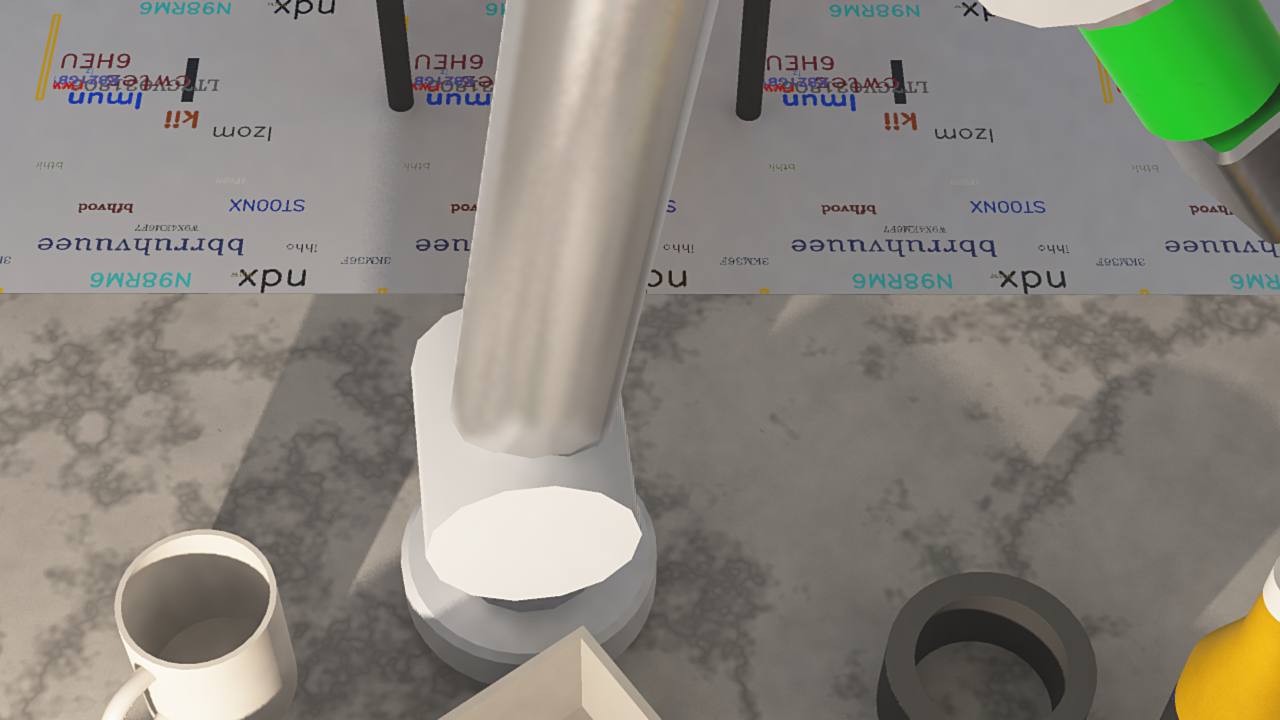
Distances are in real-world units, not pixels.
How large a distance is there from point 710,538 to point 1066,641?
0.200m

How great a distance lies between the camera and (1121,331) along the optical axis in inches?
48.38

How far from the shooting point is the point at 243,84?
2.336m

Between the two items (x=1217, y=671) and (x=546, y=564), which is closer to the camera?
(x=1217, y=671)

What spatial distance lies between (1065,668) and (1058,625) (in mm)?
22

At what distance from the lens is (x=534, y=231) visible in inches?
33.12

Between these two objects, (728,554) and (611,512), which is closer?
(611,512)

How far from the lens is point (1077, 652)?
1.051 m

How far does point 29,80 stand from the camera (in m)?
2.335

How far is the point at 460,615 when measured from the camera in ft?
3.523

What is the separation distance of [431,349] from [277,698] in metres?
0.196

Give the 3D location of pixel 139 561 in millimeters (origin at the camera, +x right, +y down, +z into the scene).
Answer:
(-243, 98, 1031)

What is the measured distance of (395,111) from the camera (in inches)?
91.15

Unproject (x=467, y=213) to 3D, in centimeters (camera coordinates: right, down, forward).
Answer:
(-18.1, -15.4, 223.2)

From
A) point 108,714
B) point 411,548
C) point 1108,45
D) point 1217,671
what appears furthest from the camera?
point 411,548

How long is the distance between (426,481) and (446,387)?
0.148 feet

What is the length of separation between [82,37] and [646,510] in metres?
1.473

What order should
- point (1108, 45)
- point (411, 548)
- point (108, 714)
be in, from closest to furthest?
1. point (1108, 45)
2. point (108, 714)
3. point (411, 548)

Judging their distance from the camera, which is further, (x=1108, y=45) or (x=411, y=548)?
(x=411, y=548)

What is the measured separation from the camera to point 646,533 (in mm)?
1104

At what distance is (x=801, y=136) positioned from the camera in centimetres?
230.2

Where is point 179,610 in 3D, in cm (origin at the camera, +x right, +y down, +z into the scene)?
(-23.6, 12.8, 108.6)

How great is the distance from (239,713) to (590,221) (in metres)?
0.357
